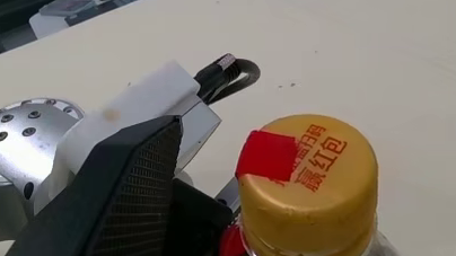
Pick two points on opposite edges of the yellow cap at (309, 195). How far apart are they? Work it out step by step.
True size ~ 2.7 cm
Edges: (240, 195), (376, 195)
Size in the image = 376 - 240 = 136 px
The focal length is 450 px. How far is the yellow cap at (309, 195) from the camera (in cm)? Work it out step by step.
Depth = focal length * true size / size in the image = 450 * 2.7 / 136 = 8.9 cm
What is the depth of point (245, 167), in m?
0.092
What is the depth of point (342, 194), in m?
0.084
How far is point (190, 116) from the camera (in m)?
0.144
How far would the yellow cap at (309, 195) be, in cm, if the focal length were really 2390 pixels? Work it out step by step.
Depth = focal length * true size / size in the image = 2390 * 2.7 / 136 = 47.4 cm
